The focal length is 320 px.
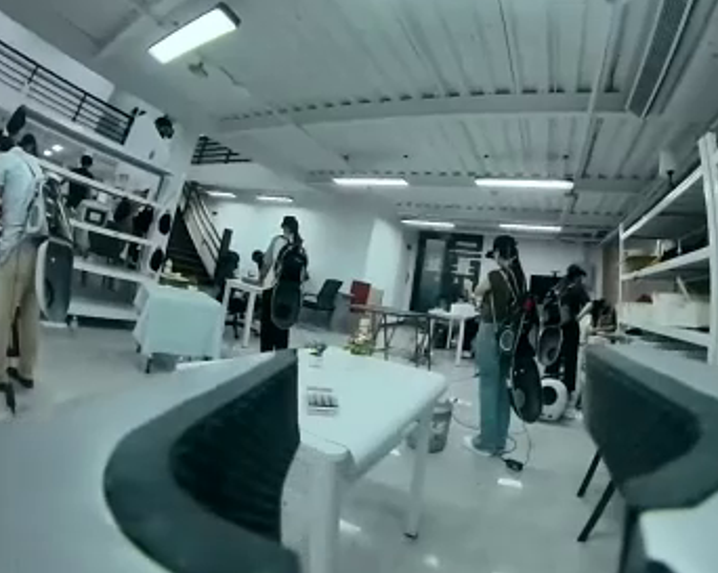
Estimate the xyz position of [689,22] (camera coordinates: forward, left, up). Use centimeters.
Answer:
(65.6, -166.1, 128.1)

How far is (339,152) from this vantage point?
15.239 feet

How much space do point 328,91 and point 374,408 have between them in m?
3.10

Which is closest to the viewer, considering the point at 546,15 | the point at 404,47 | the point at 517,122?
the point at 546,15

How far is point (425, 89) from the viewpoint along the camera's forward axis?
2.48 metres

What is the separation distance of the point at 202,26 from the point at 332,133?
7.971 ft

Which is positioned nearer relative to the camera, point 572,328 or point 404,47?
point 404,47

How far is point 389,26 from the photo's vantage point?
1.78 meters

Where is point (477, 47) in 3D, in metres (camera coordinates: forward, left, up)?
(1.733, -0.790, 1.714)

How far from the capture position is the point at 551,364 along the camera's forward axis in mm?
3119

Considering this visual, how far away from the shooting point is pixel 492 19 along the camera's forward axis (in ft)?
4.69

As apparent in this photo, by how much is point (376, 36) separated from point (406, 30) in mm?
265

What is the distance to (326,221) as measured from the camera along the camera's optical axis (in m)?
5.80

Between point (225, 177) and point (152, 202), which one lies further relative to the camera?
point (225, 177)

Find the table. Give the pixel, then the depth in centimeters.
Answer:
[387, 391], 111.0 centimeters

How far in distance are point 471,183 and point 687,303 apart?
356.6 centimetres

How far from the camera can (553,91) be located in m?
1.94

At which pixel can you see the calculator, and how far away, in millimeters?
[320, 399], 909 millimeters

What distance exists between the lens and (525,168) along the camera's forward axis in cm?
365.3
